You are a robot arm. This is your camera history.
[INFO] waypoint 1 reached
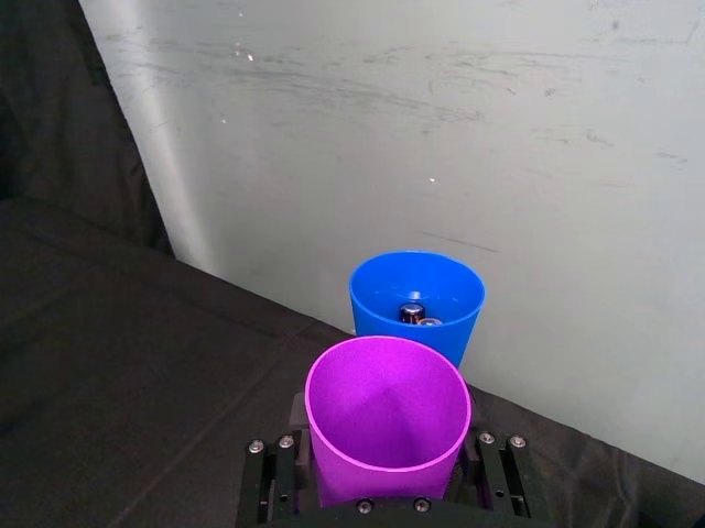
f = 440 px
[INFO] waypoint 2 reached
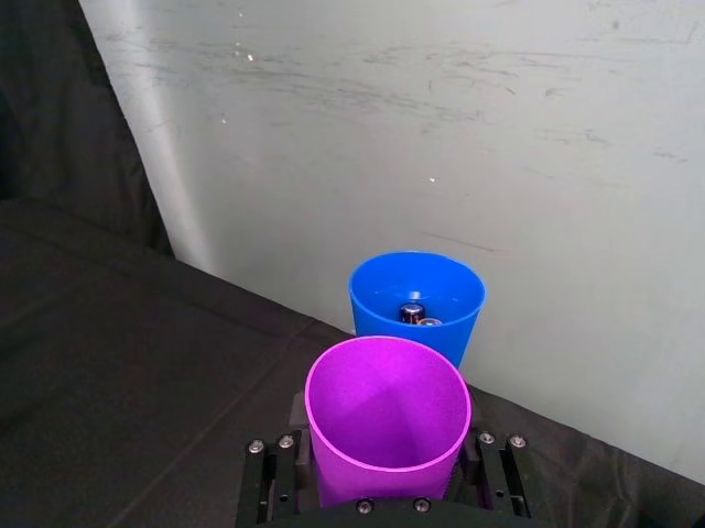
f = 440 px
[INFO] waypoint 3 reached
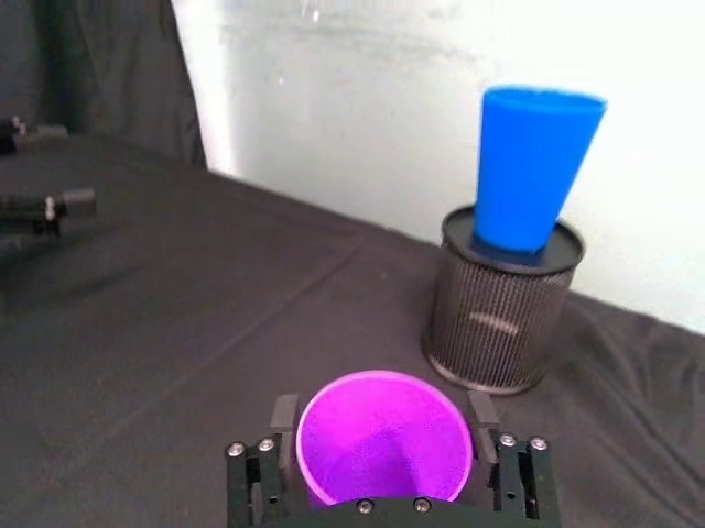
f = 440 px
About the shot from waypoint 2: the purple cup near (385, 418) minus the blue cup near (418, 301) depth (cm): -8.3
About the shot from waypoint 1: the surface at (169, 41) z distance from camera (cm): 76.1
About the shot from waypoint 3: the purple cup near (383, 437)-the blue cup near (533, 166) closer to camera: purple cup
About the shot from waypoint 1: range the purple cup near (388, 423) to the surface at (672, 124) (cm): 48.8
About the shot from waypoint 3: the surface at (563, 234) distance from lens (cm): 27.3
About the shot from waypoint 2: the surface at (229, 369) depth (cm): 39.8
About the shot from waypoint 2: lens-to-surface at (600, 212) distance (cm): 53.7
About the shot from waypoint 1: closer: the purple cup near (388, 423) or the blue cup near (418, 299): purple cup
